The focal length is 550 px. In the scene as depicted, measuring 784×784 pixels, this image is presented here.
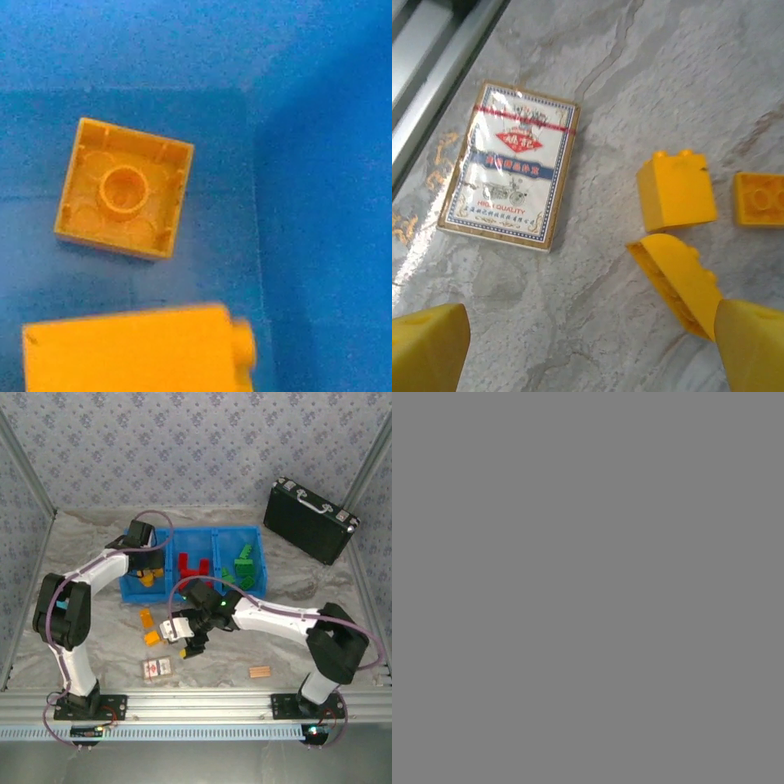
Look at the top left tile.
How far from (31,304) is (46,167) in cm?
4.1

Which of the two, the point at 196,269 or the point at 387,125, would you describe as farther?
the point at 196,269

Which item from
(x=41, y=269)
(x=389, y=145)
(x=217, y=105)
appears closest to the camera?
(x=389, y=145)

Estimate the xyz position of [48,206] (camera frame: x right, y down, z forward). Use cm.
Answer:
(-4.4, 0.3, 15.9)

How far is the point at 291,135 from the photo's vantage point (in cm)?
15.5

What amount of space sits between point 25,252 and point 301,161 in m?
0.08

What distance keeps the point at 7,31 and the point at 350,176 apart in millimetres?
88

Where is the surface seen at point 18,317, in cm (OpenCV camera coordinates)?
(-5.1, 3.5, 15.1)

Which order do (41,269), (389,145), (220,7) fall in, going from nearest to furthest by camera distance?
(389,145) → (220,7) → (41,269)

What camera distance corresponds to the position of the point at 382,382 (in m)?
0.12

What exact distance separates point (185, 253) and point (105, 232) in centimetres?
2.5

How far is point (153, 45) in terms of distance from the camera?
0.486ft

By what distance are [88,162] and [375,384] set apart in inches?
3.79

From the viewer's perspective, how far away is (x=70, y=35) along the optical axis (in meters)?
0.14

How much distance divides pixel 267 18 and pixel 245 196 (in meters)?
0.05

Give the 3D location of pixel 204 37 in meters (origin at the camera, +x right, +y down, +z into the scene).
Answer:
(0.002, -0.041, 0.147)

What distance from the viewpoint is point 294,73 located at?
151mm

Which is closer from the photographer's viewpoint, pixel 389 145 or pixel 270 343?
pixel 389 145

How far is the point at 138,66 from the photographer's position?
0.520 ft

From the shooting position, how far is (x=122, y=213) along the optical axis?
0.15 metres

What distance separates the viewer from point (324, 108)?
0.14 meters

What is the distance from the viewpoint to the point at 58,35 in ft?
0.46
